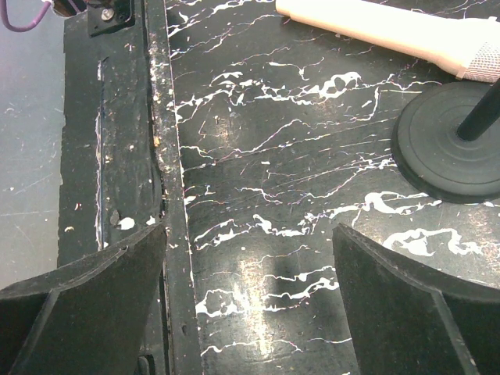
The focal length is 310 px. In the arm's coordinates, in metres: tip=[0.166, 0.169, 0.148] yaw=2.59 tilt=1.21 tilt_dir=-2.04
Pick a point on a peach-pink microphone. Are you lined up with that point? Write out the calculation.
Peach-pink microphone: pixel (391, 31)
Going straight down, the gripper lands at: (282, 261)
Gap right in the image ≈ 0.113 m
Gap up in the image ≈ 0.203 m
Image right, in the arm's axes = (cos(yaw), sin(yaw)) = (cos(2.59), sin(2.59)) = (-0.852, 0.524)
Image up, in the arm's axes = (-sin(yaw), cos(yaw)) = (-0.524, -0.852)
Move = gap right * image right + gap up * image up = 0.113 * (-0.852, 0.524) + 0.203 * (-0.524, -0.852) = (-0.203, -0.114) m
Goal = tip + move = (0.166, 0.169) + (-0.203, -0.114) = (-0.037, 0.055) m
Distance to move = sqrt((-0.203)^2 + (-0.114)^2) = 0.233 m
Lined up (within 0.02 m)? 0.233 >= 0.02, so no
